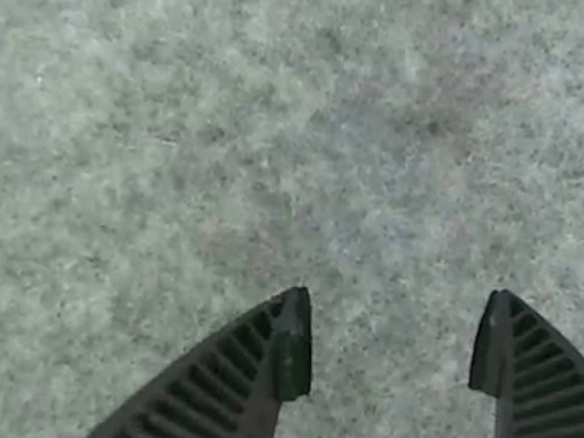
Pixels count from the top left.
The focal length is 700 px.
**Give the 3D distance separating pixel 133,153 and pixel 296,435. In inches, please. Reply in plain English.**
A string stretched from pixel 133,153 to pixel 296,435 would measure 2.6 inches.

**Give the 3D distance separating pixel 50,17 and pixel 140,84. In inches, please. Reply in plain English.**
A string stretched from pixel 50,17 to pixel 140,84 would measure 0.9 inches.

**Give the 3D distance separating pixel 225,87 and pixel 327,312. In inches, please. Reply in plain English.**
A string stretched from pixel 225,87 to pixel 327,312 would measure 2.0 inches.

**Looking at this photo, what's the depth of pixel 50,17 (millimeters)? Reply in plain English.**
Along the camera's viewing axis, pixel 50,17 is 149 millimeters out.

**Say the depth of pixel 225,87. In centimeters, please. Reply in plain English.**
From where the picture was taken, pixel 225,87 is about 14.9 centimeters away.

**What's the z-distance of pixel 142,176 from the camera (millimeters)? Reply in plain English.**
In this image, the depth of pixel 142,176 is roughly 146 millimeters.

